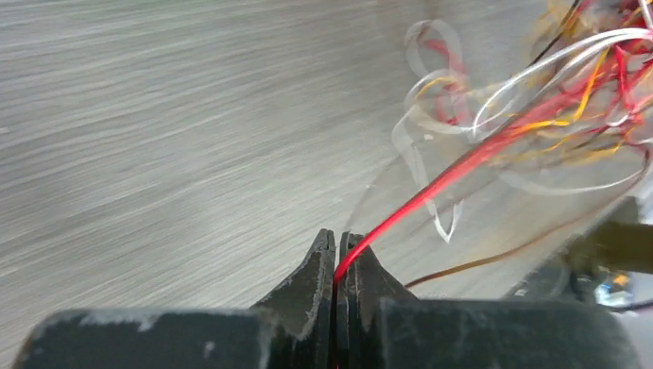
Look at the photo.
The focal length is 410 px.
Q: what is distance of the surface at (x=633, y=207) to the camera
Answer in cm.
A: about 57.1 centimetres
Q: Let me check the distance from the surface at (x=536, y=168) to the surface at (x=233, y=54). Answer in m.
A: about 0.358 metres
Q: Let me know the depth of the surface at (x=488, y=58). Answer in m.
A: about 0.420 metres
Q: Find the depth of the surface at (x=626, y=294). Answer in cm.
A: about 55.3 centimetres
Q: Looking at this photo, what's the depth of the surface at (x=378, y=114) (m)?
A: about 0.345 metres
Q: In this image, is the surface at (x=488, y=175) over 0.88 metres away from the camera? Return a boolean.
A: false
